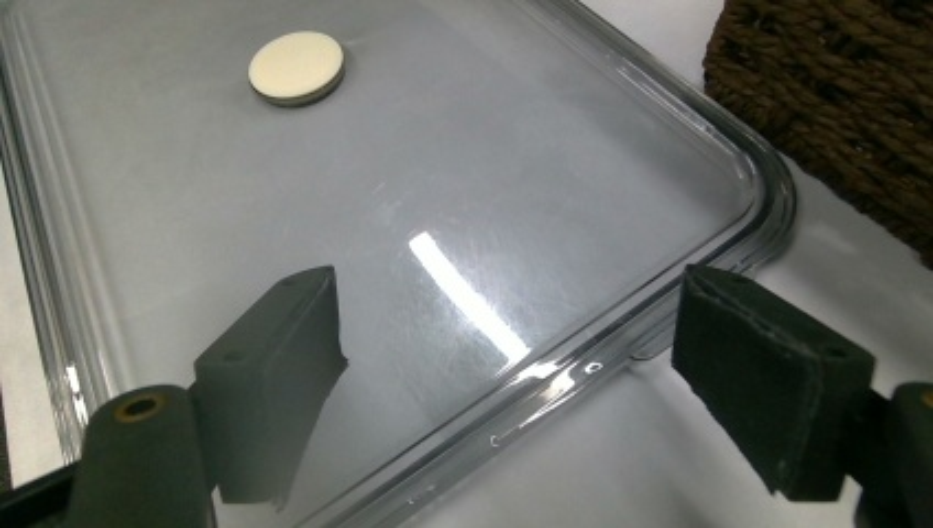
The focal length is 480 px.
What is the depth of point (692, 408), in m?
0.112
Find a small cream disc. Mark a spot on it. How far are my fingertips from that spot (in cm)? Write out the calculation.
Where the fingertips would meet: pixel (503, 291), depth ≈ 11.2 cm
Small cream disc: pixel (295, 67), depth ≈ 17.5 cm
Ahead = object depth - fingertip depth = 17.5 - 11.2 = 6.3 cm
Right of the fingertips ≈ -7.1 cm
Down from the fingertips ≈ -7.8 cm
Distance = sqrt(ahead^2 + right^2 + down^2) = sqrt(6.3^2 + (-7.1)^2 + (-7.8)^2) = 12.3 cm
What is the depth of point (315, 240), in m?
0.144
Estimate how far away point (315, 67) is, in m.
0.174
